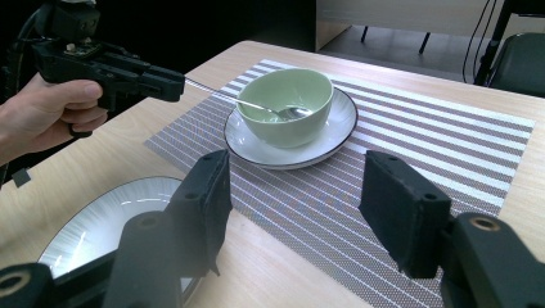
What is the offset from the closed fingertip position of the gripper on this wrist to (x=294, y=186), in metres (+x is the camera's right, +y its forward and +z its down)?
(0.019, 0.220, 0.034)

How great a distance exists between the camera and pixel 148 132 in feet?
1.56

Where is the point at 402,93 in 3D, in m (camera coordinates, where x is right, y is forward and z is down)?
(0.198, 0.420, -0.091)

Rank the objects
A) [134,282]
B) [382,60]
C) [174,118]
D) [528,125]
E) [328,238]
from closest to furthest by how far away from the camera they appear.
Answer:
1. [134,282]
2. [328,238]
3. [528,125]
4. [174,118]
5. [382,60]

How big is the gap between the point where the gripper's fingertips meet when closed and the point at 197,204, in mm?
51

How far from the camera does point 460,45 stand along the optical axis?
169.8cm

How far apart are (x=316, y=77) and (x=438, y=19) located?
136.0cm

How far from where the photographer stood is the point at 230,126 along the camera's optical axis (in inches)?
15.62

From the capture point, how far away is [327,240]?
10.93 inches

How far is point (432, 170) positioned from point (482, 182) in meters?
0.05

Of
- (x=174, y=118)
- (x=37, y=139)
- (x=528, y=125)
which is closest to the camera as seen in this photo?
(x=37, y=139)

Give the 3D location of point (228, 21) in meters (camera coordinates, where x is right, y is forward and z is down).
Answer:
(-0.230, 1.462, -0.694)

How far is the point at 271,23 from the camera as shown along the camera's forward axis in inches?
60.17

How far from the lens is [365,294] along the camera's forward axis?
0.775 feet

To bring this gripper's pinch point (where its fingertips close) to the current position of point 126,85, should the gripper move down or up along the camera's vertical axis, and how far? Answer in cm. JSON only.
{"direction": "up", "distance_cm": 7.5}

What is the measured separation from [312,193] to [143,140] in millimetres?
304

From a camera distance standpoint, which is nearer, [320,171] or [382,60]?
[320,171]

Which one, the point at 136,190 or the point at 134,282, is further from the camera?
the point at 136,190

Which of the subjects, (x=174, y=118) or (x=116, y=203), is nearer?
(x=116, y=203)

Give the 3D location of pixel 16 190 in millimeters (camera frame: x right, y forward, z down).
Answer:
(-400, 433, 59)

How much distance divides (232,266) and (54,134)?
24.9 cm

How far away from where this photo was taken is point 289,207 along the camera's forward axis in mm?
314

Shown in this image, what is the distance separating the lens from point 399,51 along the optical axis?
1.79 meters

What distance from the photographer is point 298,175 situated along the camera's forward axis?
1.130ft

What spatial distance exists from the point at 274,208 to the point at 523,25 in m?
1.42

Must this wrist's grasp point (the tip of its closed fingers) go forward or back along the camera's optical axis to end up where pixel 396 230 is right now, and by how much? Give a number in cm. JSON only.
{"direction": "back", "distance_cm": 3.4}

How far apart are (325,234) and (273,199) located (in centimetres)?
7.4
